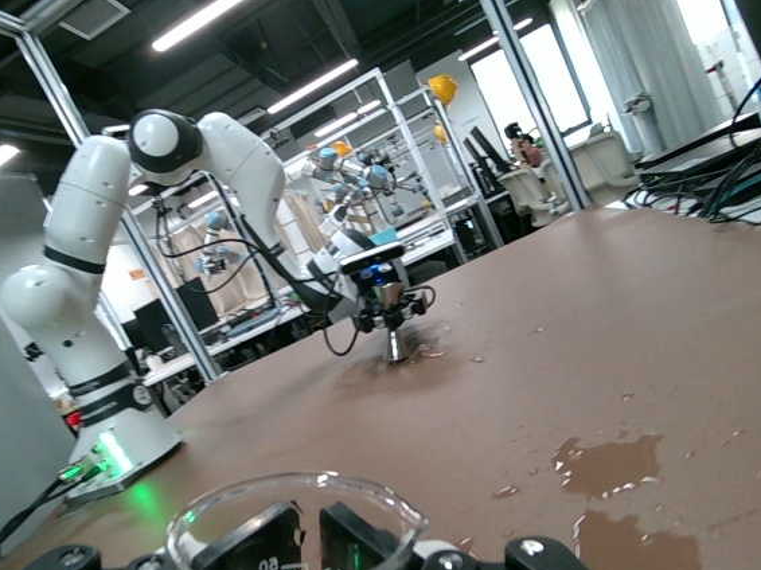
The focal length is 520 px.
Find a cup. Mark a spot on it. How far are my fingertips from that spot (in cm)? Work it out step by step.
Where the fingertips would meet: at (313, 511), depth ≈ 16.4 cm
Cup: at (295, 555), depth ≈ 14.6 cm
Ahead = object depth - fingertip depth = 14.6 - 16.4 = -1.8 cm
Right of the fingertips ≈ -0.4 cm
Down from the fingertips ≈ 0.6 cm
Total distance = √(ahead² + right² + down²) = √((-1.8)² + (-0.4)² + 0.6²) = 1.9 cm
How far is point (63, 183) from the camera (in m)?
0.869
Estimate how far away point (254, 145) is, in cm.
96.0
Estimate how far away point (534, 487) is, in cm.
36.1
